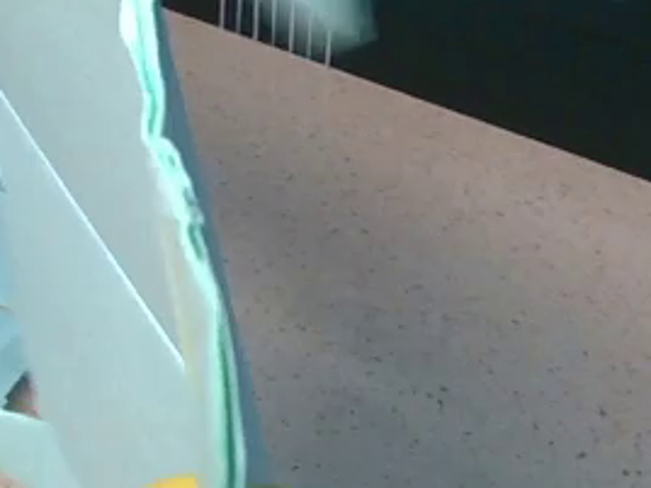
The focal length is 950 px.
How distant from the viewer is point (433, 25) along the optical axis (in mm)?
702

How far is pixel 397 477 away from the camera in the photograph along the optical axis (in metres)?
0.46

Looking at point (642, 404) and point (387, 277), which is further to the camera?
point (387, 277)

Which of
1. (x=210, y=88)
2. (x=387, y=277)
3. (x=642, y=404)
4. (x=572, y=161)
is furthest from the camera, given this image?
(x=210, y=88)

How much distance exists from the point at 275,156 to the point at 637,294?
24.9cm

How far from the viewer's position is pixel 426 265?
58.1 centimetres

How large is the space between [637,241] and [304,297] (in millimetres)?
216

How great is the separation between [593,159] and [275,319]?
277 mm

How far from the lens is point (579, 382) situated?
51.5cm

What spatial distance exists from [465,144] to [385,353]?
223mm

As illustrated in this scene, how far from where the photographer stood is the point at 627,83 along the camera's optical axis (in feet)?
2.10

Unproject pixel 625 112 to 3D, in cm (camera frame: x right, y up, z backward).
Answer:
(19.8, 8.8, -65.3)

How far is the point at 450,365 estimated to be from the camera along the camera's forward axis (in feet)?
1.70

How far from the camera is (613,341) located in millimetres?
542

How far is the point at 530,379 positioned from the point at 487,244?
113mm

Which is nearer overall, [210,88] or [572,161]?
[572,161]

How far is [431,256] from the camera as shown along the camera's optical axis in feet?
1.94

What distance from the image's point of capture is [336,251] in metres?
0.59

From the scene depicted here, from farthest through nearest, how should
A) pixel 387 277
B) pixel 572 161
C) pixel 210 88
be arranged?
pixel 210 88
pixel 572 161
pixel 387 277

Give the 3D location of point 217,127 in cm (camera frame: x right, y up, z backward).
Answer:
(-8.0, 8.6, -68.9)

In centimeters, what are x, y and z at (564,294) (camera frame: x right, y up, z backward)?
(13.6, -2.8, -57.0)

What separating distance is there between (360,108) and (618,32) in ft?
0.62

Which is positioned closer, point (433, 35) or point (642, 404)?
point (642, 404)
